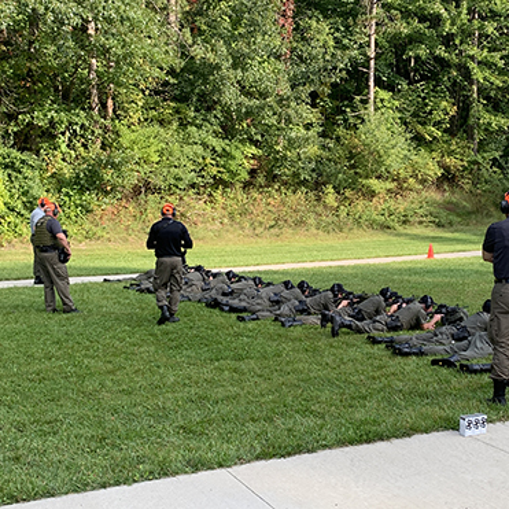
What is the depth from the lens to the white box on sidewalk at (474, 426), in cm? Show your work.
Opposite edges: (458, 424), (487, 424)
Physical span parallel to the image plane: about 23.8 cm
Apparent span = 487 - 458 = 29 px
Focal length: about 710 px
Depth = focal length * physical span / apparent span = 710 * 23.8 / 29 = 582.7 cm
